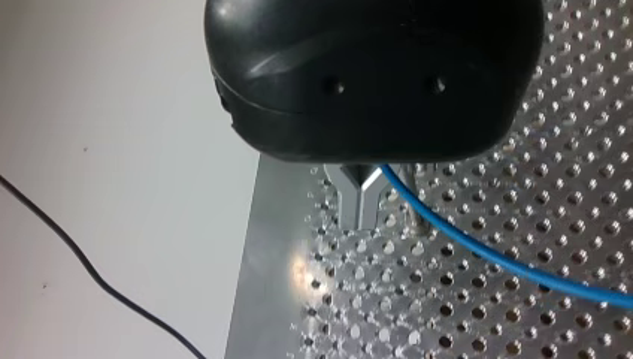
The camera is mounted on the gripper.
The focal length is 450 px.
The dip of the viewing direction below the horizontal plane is 62°.
